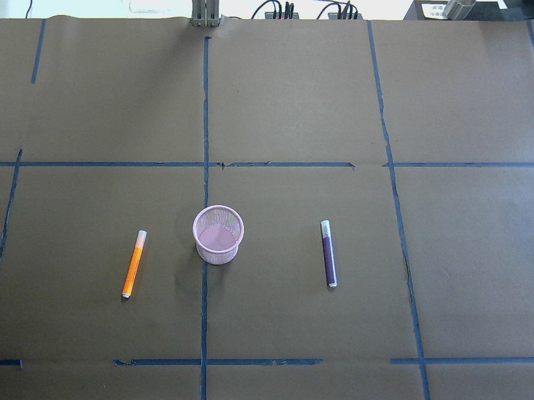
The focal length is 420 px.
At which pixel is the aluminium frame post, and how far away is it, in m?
(206, 12), 0.988 m
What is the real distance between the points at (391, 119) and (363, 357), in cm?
52.1
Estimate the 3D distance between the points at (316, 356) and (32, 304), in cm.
53.9
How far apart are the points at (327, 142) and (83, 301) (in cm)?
61.1
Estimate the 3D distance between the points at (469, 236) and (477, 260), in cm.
5.2
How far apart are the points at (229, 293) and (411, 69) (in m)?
0.688
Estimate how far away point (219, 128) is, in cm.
93.5
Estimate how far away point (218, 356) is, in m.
0.761
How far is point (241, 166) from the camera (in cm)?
90.2
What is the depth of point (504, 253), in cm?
83.0
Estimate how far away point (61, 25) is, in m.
1.018
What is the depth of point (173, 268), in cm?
81.8
